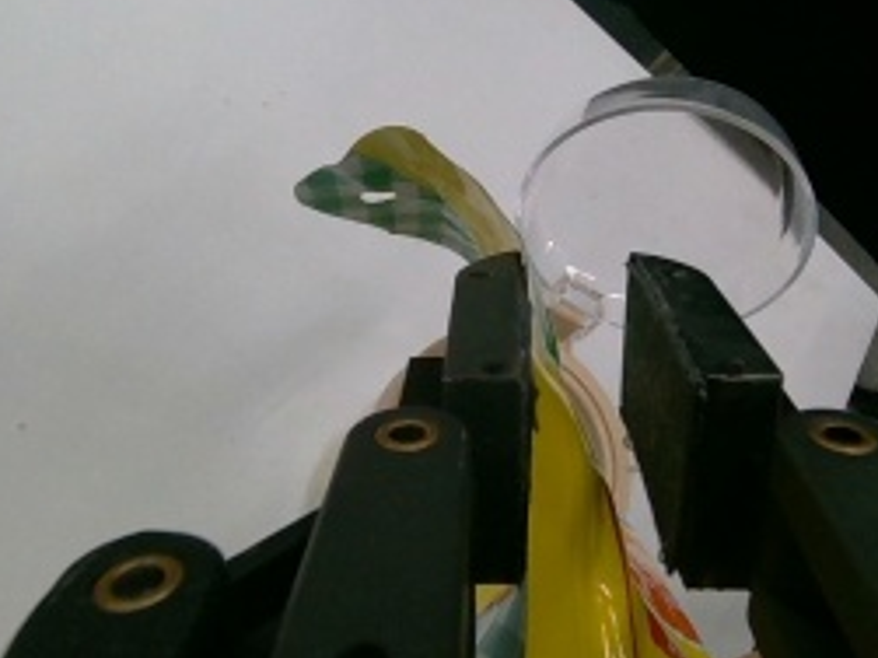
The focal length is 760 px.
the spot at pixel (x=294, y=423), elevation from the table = 0.00 meters
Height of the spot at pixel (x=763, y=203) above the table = 0.16 meters
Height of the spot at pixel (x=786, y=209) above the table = 0.16 meters
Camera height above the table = 0.28 meters
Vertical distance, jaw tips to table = 0.20 meters
